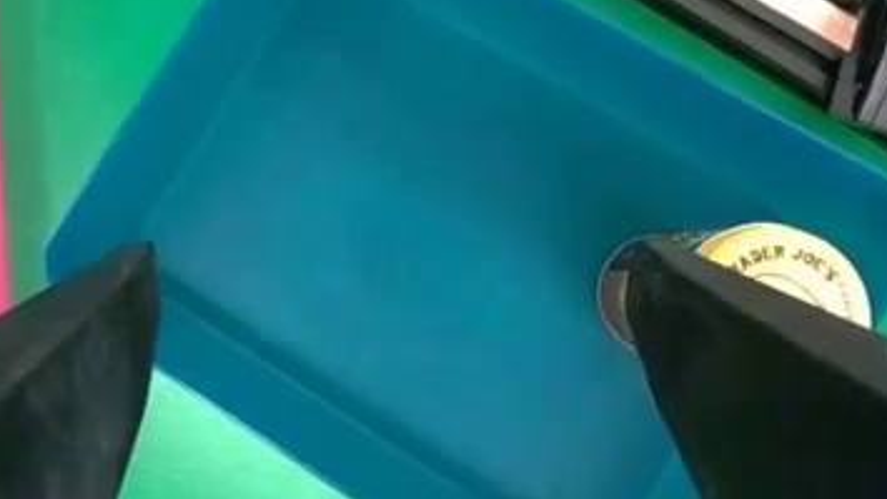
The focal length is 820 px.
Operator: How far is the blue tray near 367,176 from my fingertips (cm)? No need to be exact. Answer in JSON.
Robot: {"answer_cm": 24}
